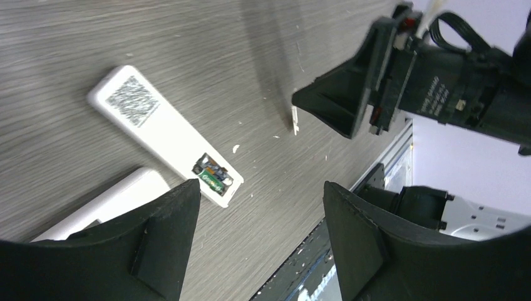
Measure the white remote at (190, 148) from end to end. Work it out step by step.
True size ≈ 14.8 cm
Edges: (104, 79), (238, 186)
Apparent size = sqrt((238 - 104)^2 + (186 - 79)^2) = 171 px
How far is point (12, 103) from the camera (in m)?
0.159
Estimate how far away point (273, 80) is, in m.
0.316
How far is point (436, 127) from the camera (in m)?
0.672
